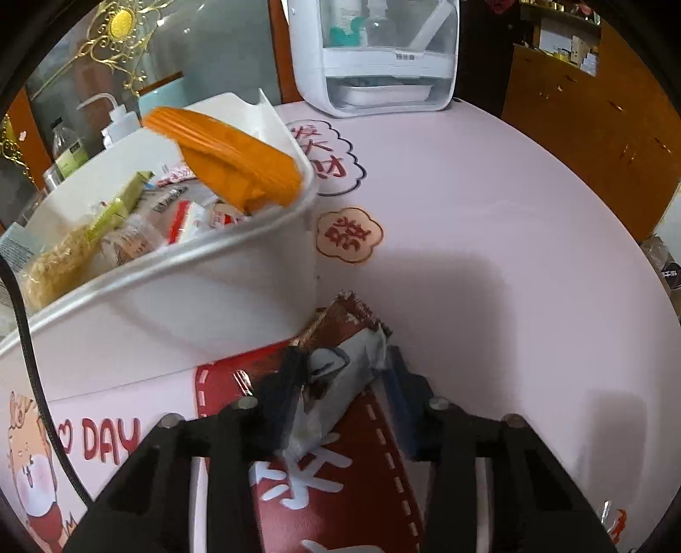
**how far is it pixel <432, 149> to pixel <454, 192>
A: 93 millimeters B: 145 millimeters**
A

**What depth does the camera see pixel <422, 505> at?
A: 129 millimeters B: 195 millimeters C: 86 millimeters**
C

**camera to pixel <148, 407> distance pls
A: 114 millimeters B: 177 millimeters**
A

**So is pixel <454, 192> further from the camera than 100 millimeters, would you say?
A: Yes B: No**
A

**Please report the distance between the lens and pixel <189, 259>.
A: 38 millimeters B: 23 millimeters C: 64 millimeters**
C

**Measure pixel <428, 280> to pixel <422, 505>, straight line.
A: 65 millimeters B: 129 millimeters**
B

